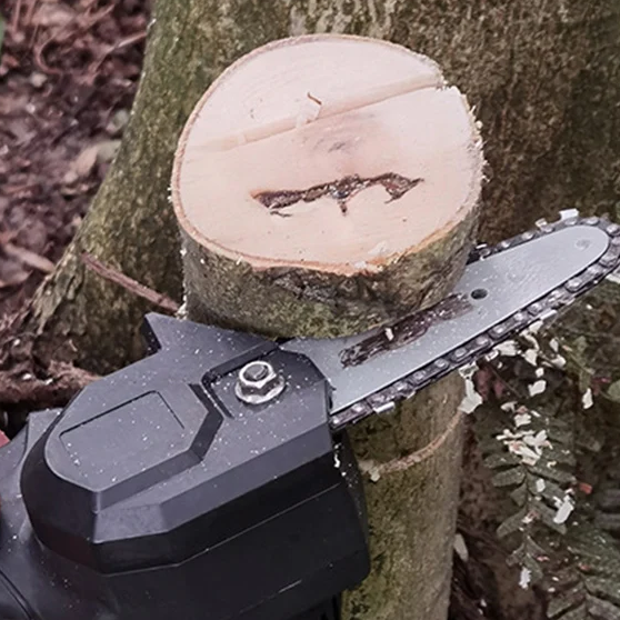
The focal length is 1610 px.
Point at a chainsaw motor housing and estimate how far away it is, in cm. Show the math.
Position in the image: (183, 522)
Opposite edges: (3, 512), (363, 532)
Span in the image = √((363 − 3)² + (532 − 512)²) = 361 px
True span ≈ 14.0 cm
Distance = focal length × true span / span in the image = 1610 × 14.0 / 361 = 62.4 cm
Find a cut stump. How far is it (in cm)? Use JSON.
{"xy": [349, 256], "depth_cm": 60.7}
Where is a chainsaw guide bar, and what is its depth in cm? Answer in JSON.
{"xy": [469, 313], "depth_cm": 62.9}
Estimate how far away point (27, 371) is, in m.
0.962
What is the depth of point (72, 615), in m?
0.641
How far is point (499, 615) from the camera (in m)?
0.919
